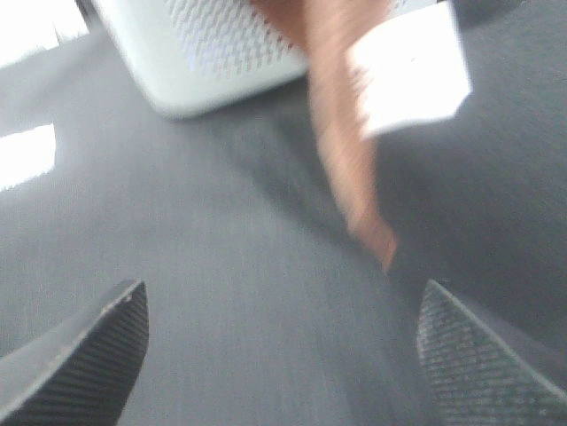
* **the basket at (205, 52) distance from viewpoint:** 0.37 m.
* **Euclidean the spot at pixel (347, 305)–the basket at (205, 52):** 0.23 m.
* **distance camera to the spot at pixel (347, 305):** 0.28 m.
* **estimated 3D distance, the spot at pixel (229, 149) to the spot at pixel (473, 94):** 0.22 m.
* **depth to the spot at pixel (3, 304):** 0.32 m.
